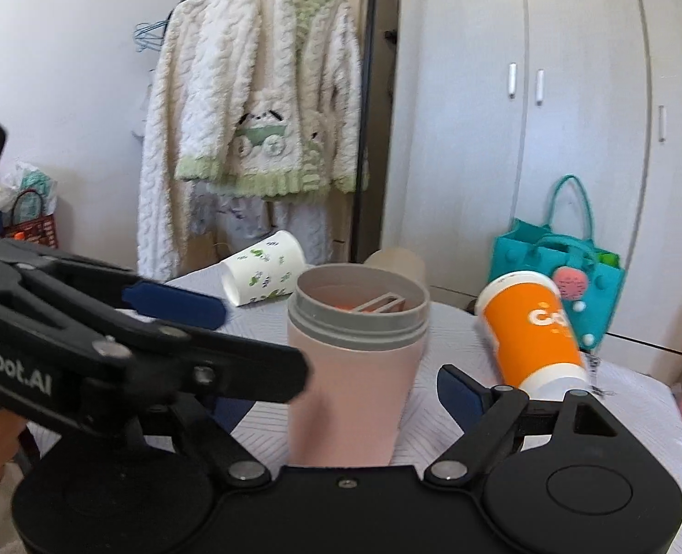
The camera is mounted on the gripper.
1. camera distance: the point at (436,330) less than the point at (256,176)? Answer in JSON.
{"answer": true}
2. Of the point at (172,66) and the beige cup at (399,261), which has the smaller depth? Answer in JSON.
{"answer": "beige cup at (399,261)"}
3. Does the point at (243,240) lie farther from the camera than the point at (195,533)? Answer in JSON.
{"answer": true}
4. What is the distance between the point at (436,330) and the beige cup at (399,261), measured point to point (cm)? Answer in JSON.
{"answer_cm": 8.5}
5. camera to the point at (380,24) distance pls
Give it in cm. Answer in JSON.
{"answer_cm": 98.5}
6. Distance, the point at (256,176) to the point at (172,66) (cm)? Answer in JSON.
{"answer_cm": 45.7}
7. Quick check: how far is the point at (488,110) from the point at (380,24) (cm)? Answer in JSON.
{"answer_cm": 60.2}
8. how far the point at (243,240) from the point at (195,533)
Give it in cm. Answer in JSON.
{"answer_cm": 139.8}
